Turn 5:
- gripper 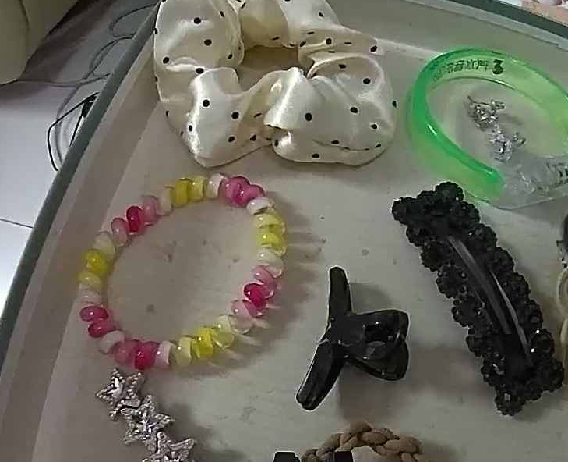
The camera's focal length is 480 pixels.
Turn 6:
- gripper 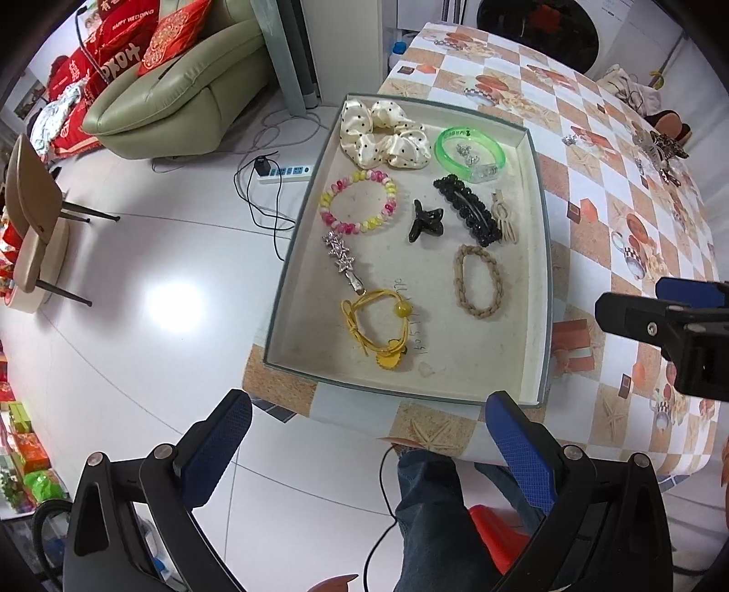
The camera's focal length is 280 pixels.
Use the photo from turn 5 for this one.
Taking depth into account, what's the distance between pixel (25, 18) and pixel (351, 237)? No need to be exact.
880 millimetres
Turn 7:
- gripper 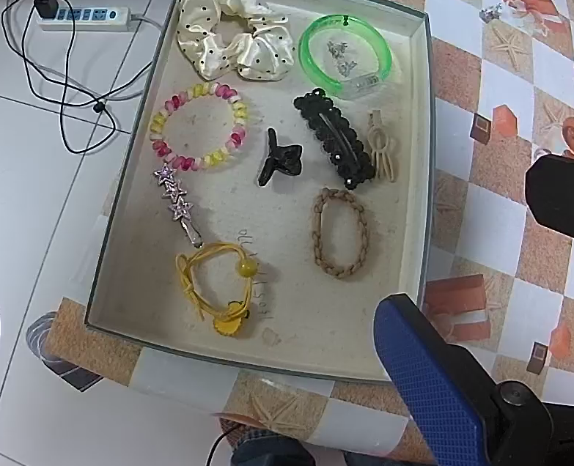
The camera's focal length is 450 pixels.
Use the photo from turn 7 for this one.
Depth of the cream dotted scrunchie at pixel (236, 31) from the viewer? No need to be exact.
326 millimetres
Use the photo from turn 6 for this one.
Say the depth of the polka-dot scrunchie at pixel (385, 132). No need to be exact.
248 millimetres
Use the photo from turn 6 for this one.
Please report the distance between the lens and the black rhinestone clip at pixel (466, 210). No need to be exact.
231 millimetres
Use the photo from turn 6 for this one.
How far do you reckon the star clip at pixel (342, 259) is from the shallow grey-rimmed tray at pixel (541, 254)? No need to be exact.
174 millimetres
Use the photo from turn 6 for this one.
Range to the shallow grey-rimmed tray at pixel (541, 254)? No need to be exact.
209 millimetres
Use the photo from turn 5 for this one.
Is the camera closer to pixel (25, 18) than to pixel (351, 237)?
No
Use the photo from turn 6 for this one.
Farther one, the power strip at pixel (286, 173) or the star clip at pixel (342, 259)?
The power strip
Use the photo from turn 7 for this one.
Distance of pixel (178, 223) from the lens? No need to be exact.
303 millimetres
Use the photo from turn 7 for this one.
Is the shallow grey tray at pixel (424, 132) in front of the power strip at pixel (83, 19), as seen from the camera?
Yes
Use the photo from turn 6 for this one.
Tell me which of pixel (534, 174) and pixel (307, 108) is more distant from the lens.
Pixel (307, 108)
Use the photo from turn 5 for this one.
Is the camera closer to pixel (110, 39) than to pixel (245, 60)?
No
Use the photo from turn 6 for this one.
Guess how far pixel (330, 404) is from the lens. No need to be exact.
215 millimetres
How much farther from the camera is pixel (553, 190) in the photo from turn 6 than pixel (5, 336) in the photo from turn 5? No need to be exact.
128 millimetres
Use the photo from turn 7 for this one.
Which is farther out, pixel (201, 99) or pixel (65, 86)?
Pixel (65, 86)
